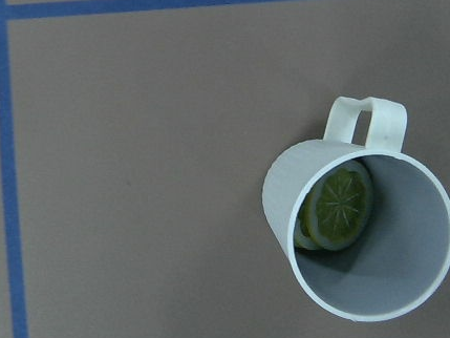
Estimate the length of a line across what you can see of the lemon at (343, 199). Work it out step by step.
True size ≈ 5.8 cm
Edge pixels: (315, 244), (364, 167)
Size in pixels = sqrt((364 - 315)^2 + (244 - 167)^2) = 91 px
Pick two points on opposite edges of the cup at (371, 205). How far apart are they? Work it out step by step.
True size ≈ 8.5 cm
Edge pixels: (283, 249), (432, 175)
Size in pixels = sqrt((432 - 283)^2 + (249 - 175)^2) = 166 px
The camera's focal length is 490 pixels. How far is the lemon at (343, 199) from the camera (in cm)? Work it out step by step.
Depth = focal length * true size / size in pixels = 490 * 5.8 / 91 = 31.2 cm
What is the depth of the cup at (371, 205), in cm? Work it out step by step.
Depth = focal length * true size / size in pixels = 490 * 8.5 / 166 = 25.1 cm
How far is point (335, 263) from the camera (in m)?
0.297
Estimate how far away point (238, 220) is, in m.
0.328
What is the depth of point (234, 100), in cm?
32.7
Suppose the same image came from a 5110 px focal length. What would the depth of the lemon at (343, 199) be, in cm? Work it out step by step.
Depth = focal length * true size / size in pixels = 5110 * 5.8 / 91 = 325.7 cm
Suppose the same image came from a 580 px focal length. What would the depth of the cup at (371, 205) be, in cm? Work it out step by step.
Depth = focal length * true size / size in pixels = 580 * 8.5 / 166 = 29.7 cm
